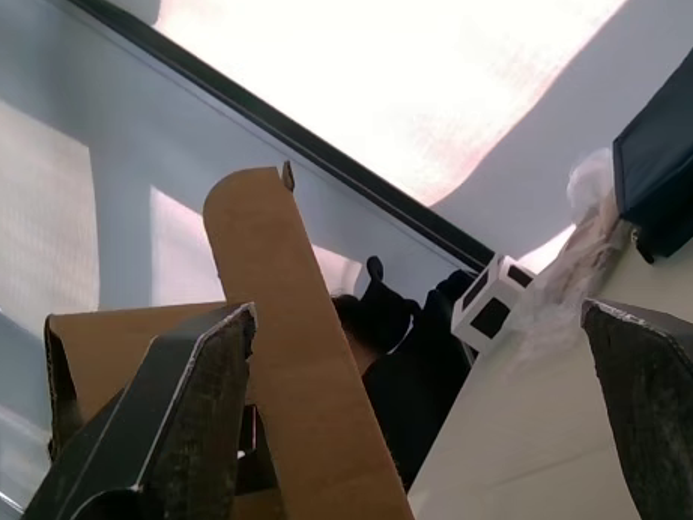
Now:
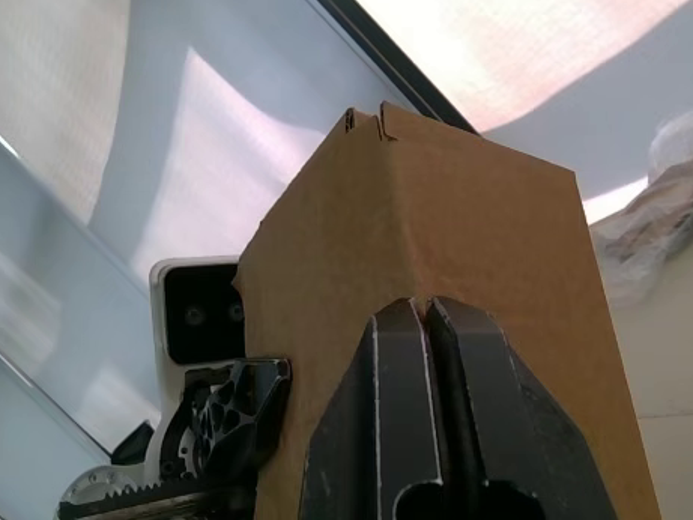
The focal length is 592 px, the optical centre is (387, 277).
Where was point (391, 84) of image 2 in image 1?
[337, 182]
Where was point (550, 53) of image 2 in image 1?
[465, 126]
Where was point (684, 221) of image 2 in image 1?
[599, 259]
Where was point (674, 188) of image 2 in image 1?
[590, 229]
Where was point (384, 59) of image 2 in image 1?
[325, 161]
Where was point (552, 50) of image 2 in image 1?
[466, 123]
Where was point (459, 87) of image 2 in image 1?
[397, 172]
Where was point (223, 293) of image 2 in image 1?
hidden
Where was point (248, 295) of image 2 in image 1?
hidden
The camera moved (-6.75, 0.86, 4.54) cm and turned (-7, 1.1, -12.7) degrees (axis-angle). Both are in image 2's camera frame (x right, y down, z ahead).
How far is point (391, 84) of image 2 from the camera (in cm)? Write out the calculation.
In image 1: (337, 182)
Lens distortion: small
With the camera's turn undone = (337, 182) rotated by (7, -1.1, 12.7) degrees = (355, 96)
Parallax in x = 355 − 391 = -36 px
Pixels from centre = 355 − 387 = -32 px
Depth = (focal length × move right − pixels from centre × move ahead) ÷ parallax = (592 × (-6.75) − (-32) × 4.54) ÷ (-36) = (-3996 − (-145.28)) ÷ (-36) = -3850.72 ÷ (-36) = 107.0 cm
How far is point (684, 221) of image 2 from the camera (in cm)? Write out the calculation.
In image 1: (599, 259)
Lens distortion: small
With the camera's turn undone = (599, 259) rotated by (7, -1.1, 12.7) degrees = (594, 233)
Parallax in x = 594 − 684 = -90 px
Pixels from centre = 594 − 387 = 207 px
Depth = (focal length × move right − pixels from centre × move ahead) ÷ parallax = (592 × (-6.75) − 207 × 4.54) ÷ (-90) = (-3996 − 939.78) ÷ (-90) = -4935.78 ÷ (-90) = 54.8 cm
